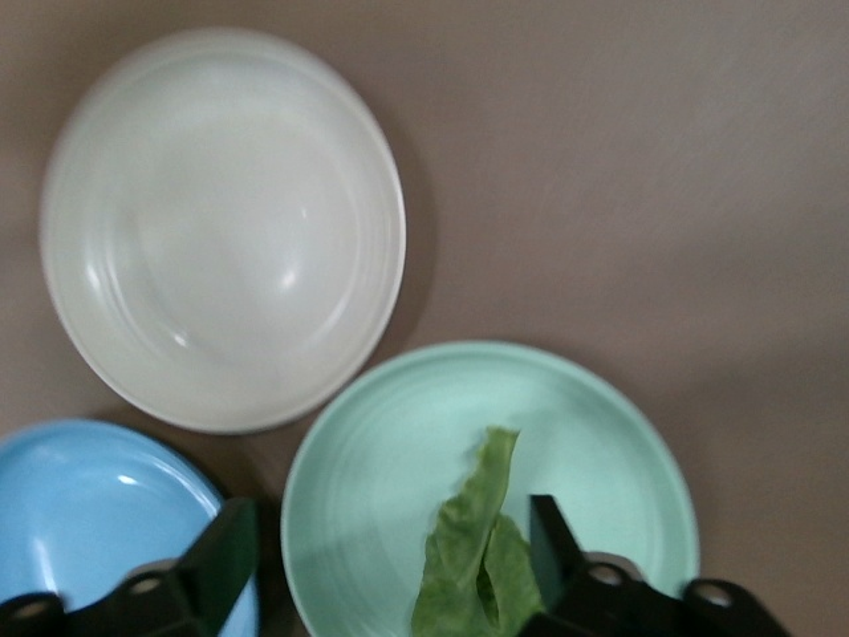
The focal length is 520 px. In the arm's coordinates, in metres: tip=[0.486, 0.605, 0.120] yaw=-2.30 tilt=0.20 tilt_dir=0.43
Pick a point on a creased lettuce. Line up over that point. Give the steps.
Creased lettuce: at (479, 591)
Where the gripper would land: (439, 429)
Gap right in the image ≈ 0.021 m
Gap up in the image ≈ -0.074 m
Image right, in the arm's axes = (cos(yaw), sin(yaw)) = (cos(-2.30), sin(-2.30)) = (-0.666, -0.746)
Image up, in the arm's axes = (-sin(yaw), cos(yaw)) = (0.746, -0.666)
Move = gap right × image right + gap up × image up = 0.021 × (-0.666, -0.746) + (-0.074) × (0.746, -0.666) = (-0.069, 0.034) m
Goal = tip + move = (0.486, 0.605) + (-0.069, 0.034) = (0.417, 0.639) m
Distance to move = √((-0.069)² + 0.034²) = 0.077 m
Lined up to begin with (within 0.02 m)? 0.077 ≥ 0.02, so no
